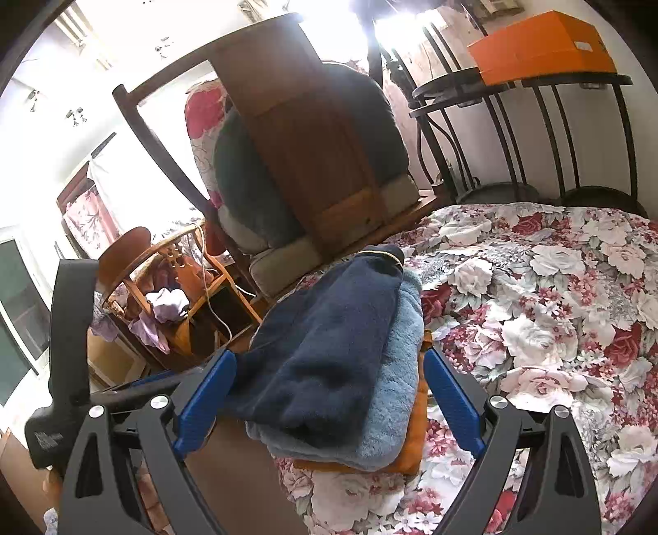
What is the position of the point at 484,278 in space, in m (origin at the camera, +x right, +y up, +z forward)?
(0.243, 0.001, 0.350)

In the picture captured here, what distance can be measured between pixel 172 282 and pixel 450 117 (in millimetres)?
1361

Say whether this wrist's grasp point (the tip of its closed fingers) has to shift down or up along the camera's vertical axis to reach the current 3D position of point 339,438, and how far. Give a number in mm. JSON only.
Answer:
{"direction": "down", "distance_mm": 94}

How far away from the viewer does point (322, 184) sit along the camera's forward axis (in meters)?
0.51

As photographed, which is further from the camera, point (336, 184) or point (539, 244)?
point (336, 184)

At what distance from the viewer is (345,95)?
419 mm

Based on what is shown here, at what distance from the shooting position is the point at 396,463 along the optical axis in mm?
202

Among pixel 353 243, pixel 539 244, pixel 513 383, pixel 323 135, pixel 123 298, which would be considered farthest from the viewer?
pixel 123 298

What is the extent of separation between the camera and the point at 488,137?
2.498ft

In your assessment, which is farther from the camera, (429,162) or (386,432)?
(429,162)

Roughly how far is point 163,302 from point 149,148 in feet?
2.10

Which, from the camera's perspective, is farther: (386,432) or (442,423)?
(442,423)

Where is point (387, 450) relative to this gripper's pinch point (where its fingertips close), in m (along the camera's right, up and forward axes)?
(0.048, -0.113, 0.052)

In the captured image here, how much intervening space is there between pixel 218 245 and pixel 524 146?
1.17 m

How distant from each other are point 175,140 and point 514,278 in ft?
7.22

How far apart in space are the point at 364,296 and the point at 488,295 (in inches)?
8.81

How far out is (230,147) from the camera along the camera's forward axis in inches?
16.65

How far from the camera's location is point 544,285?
28.1 cm

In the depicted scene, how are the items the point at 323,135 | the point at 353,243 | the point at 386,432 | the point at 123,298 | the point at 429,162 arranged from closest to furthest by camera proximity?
the point at 386,432 → the point at 323,135 → the point at 353,243 → the point at 123,298 → the point at 429,162

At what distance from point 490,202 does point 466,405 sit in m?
0.98

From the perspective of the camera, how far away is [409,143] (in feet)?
3.48

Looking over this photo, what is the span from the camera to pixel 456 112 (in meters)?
0.80

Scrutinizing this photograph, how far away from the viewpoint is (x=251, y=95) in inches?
14.05

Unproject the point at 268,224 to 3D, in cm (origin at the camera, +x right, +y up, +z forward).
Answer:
(-13.9, 12.0, 54.1)

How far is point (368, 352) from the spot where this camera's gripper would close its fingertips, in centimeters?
9.6

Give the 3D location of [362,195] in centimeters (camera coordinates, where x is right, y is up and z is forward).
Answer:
(7.0, 19.0, 55.2)

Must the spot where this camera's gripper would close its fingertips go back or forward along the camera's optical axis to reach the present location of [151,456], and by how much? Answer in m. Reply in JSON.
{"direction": "back", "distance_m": 0.087}
